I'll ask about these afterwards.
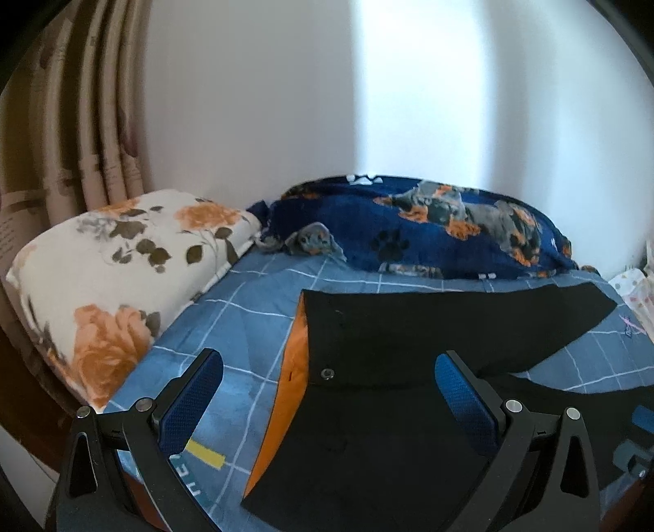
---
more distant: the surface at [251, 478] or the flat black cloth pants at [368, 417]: the flat black cloth pants at [368, 417]
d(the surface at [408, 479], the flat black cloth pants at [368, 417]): 0.086 metres
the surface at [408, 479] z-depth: 0.179 metres
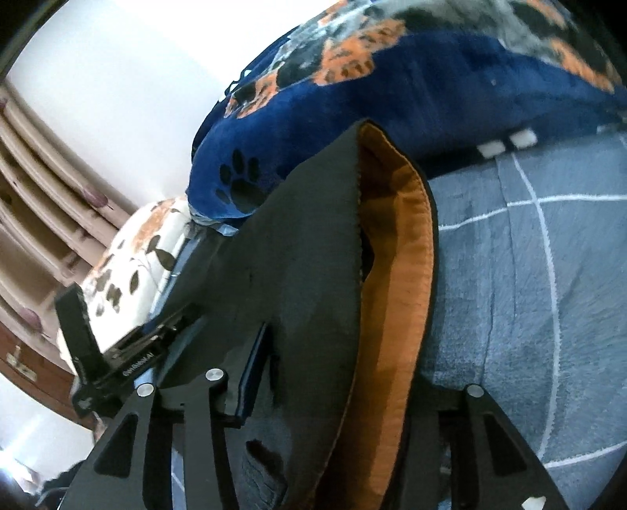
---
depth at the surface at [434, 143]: 0.124 metres
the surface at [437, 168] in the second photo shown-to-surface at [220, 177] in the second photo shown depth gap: 0.097 metres
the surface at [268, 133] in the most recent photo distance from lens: 0.177 metres
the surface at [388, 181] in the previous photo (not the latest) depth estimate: 0.584 metres
